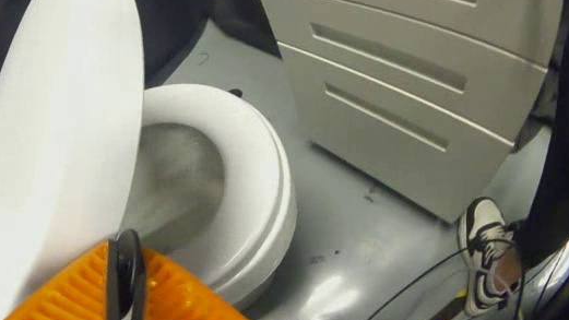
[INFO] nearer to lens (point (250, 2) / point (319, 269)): Point (319, 269)
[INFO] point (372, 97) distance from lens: 0.439 meters
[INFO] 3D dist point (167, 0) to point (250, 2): 0.274 meters
